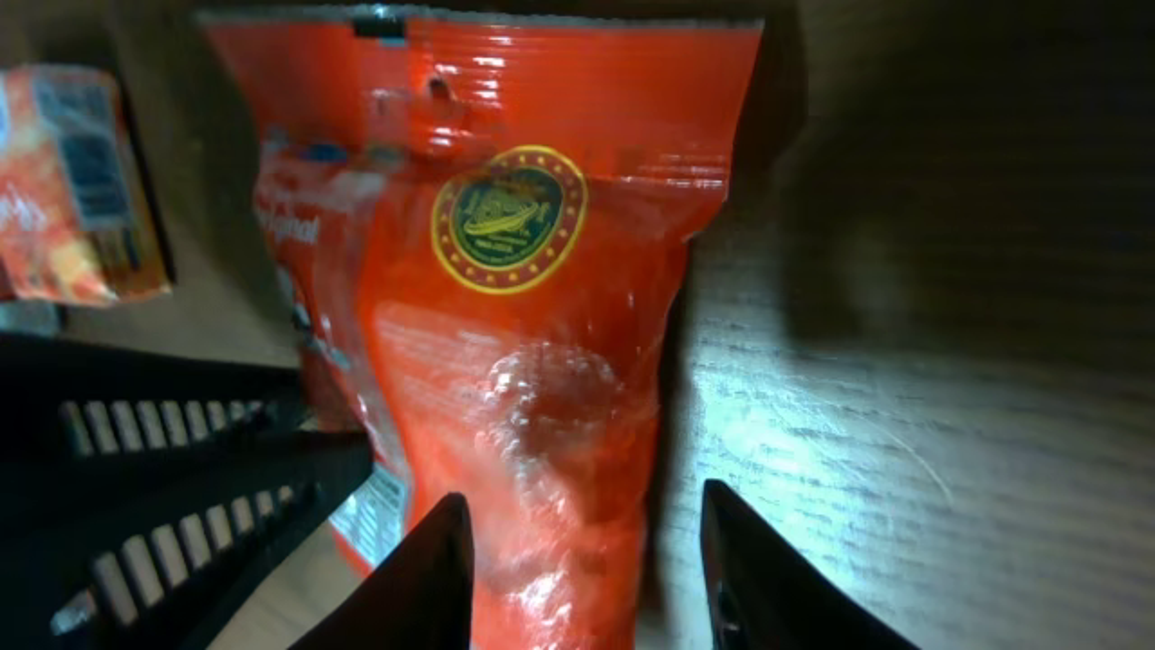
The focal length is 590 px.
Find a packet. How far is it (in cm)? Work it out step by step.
Position in the image: (78, 235)
Edges: (32, 66), (92, 304)
Size in the image = sqrt((92 - 32)^2 + (304 - 66)^2) = 245 px
True size: about 7.2 cm
Depth = focal length * true size / size in the image = 590 * 7.2 / 245 = 17.3 cm
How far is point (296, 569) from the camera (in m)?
0.23
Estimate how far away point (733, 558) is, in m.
0.07
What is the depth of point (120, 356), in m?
0.14
